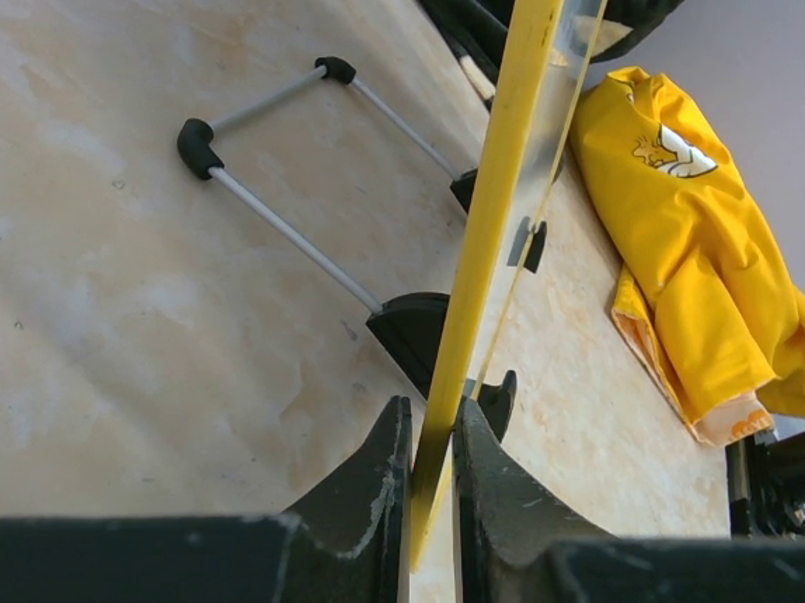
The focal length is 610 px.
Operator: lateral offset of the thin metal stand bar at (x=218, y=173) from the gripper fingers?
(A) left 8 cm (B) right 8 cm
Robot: (A)
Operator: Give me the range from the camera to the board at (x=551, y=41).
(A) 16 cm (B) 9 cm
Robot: (B)
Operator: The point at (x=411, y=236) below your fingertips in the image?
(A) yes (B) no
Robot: (B)
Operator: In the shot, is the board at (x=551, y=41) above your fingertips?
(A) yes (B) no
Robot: (A)
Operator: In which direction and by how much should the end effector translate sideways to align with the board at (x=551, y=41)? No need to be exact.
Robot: right 2 cm
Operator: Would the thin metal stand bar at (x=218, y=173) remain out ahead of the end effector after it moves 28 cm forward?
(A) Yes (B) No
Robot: (B)
